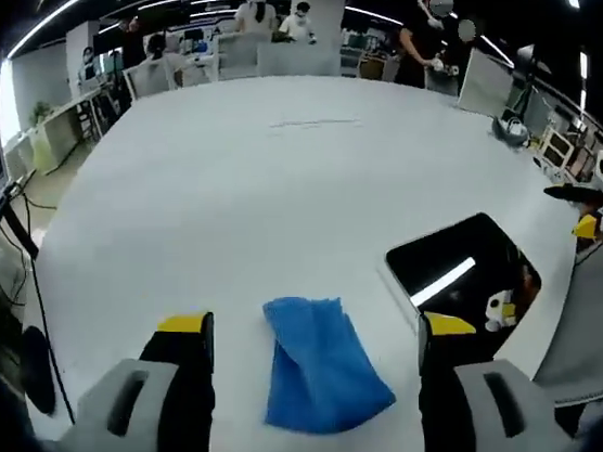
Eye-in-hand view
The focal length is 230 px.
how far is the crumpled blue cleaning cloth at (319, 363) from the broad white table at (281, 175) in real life 0.263 m
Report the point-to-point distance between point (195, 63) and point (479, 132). 2.461 m
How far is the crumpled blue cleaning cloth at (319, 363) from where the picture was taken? 0.149 m
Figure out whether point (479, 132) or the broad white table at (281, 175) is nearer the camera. the broad white table at (281, 175)
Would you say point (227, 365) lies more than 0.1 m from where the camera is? yes
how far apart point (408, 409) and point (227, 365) 0.161 m
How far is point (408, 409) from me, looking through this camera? 0.132 m
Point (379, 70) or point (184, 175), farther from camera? point (379, 70)
